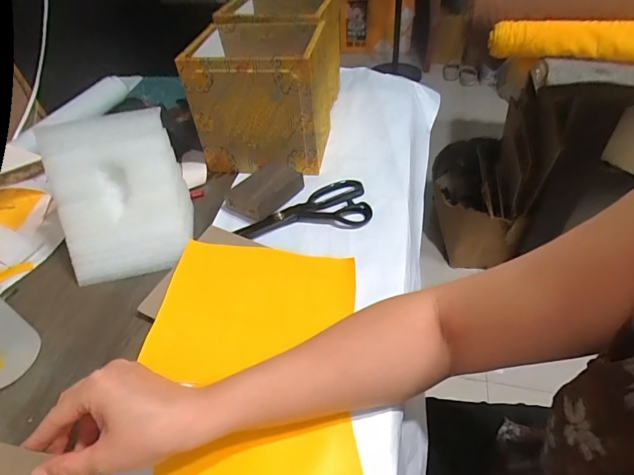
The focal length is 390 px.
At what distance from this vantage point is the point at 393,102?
0.81 meters

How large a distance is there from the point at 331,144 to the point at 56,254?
17.60 inches

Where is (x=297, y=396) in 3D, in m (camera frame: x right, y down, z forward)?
(-0.016, 0.127, 0.311)

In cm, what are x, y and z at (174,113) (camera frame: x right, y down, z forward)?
(-28.2, -24.5, 76.7)

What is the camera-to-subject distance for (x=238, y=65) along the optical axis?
50.9cm

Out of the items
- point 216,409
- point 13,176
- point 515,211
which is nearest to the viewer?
point 216,409

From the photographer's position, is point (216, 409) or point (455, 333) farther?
point (455, 333)

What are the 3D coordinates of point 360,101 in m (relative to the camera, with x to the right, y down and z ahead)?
(0.086, -0.272, 0.777)

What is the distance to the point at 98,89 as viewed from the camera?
792 mm

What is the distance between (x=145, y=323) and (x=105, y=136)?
0.741 feet

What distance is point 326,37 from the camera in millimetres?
601

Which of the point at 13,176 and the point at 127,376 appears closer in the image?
the point at 127,376

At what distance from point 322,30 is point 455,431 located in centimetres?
55.8

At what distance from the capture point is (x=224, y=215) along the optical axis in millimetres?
561

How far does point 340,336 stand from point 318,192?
280mm

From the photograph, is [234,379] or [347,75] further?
[347,75]

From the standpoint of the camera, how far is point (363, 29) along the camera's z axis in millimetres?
2460

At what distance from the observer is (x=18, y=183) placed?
2.002 feet

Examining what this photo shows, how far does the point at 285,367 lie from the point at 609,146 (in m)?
0.98

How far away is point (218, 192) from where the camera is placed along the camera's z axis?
0.59 metres

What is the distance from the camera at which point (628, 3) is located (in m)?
0.95

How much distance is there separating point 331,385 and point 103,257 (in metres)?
0.35

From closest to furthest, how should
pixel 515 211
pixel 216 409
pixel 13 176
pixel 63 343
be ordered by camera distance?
pixel 216 409, pixel 63 343, pixel 13 176, pixel 515 211
